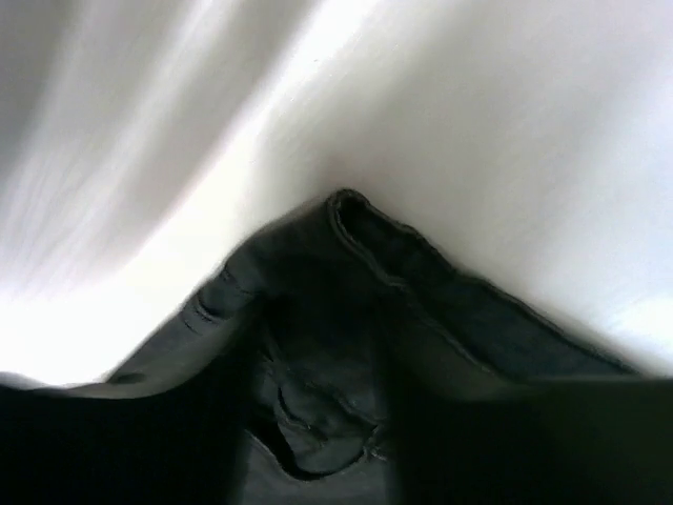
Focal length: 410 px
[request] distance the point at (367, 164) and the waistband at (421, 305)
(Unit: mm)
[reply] Best guess: 55 millimetres.
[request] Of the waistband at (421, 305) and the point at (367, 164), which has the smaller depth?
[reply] That would be the point at (367, 164).
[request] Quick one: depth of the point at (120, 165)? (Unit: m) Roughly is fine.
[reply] The depth is 0.12 metres.
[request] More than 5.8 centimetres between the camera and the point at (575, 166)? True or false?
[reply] True
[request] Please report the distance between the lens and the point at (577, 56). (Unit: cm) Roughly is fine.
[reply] It's 10 centimetres away.
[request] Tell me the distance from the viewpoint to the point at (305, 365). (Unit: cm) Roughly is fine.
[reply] The depth is 16 centimetres.
